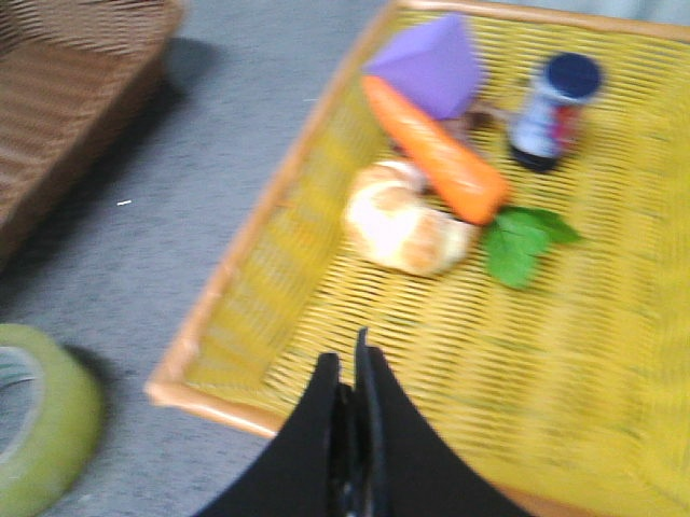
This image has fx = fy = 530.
**Which is farther out, the spot at column 110, row 464 or the spot at column 317, row 397?**
spot at column 110, row 464

**Which of these is closer to the viewer: the spot at column 295, row 368 or the spot at column 120, row 39?**
spot at column 295, row 368

**How far off is the spot at column 617, row 234 from the spot at column 248, row 135? Answer in centimetres. Number only.**
31.3

